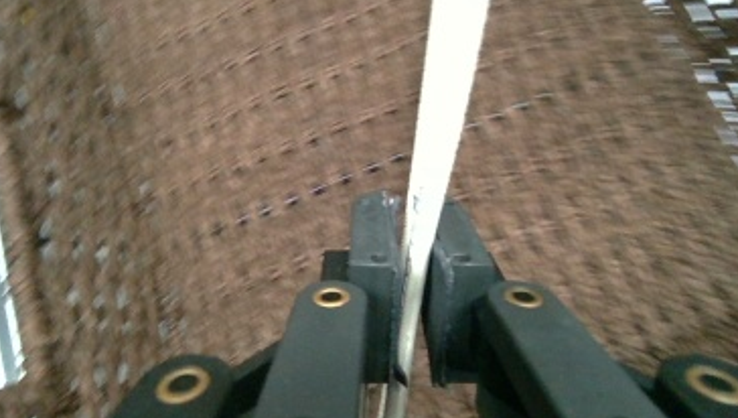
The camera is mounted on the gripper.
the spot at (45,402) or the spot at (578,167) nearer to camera The spot at (45,402), by the look of it.
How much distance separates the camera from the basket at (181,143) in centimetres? 19.8 centimeters or so.
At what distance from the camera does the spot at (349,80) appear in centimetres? Depth: 20.2 centimeters.
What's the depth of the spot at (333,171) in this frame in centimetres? 19.3 centimeters, roughly.
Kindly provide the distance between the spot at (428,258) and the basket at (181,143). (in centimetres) They're about 15.3 centimeters apart.
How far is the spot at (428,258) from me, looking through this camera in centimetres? Its depth is about 8.8 centimeters.
